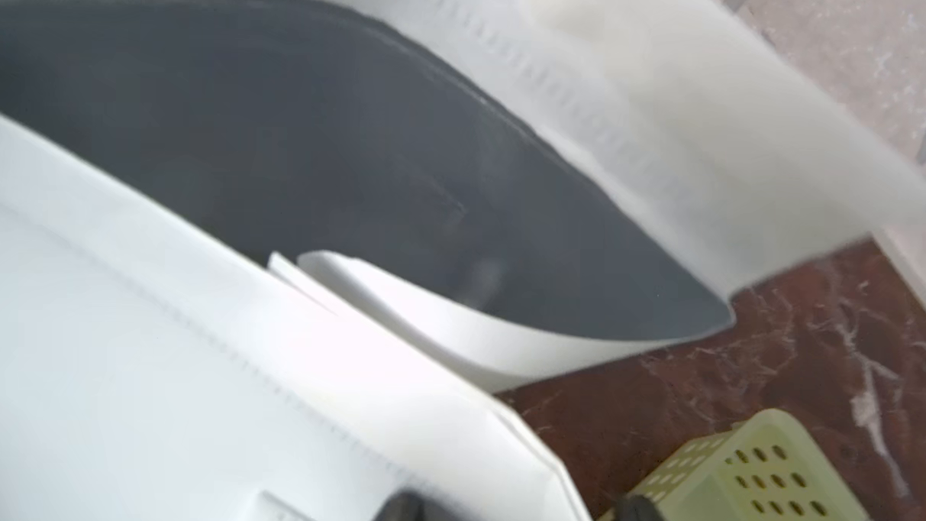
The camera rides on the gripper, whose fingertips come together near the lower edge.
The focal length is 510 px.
Along the approach direction, how far must the gripper still advance to reach the green perforated basket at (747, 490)? Write numbers in words.
Fourteen centimetres.

How much do the fingers need to go left or right to get in line with the green perforated basket? Write numbers in words.
Right: fourteen centimetres.

